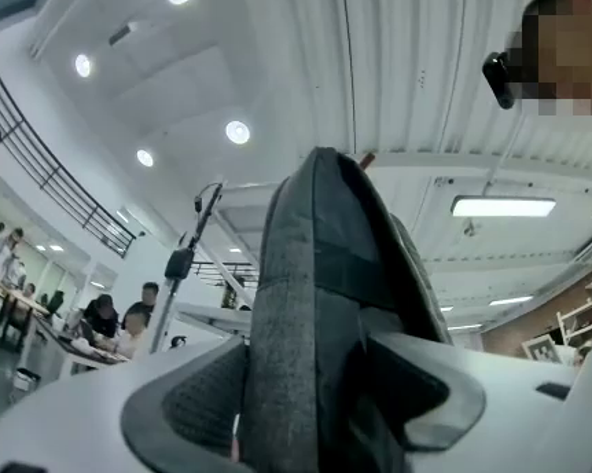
Q: What's the distance to the point at 129,253 from the camera position?
A: 3.31 m
Q: Find the real distance, not the image one, between the point at 471,183 and the point at 286,80.
A: 1.80 m
Q: Depth to the point at 286,80, please.
A: 1.18 m
Q: Of the point at 150,109 and the point at 147,278, is the latter farther from the camera? Answer yes or no.
A: yes
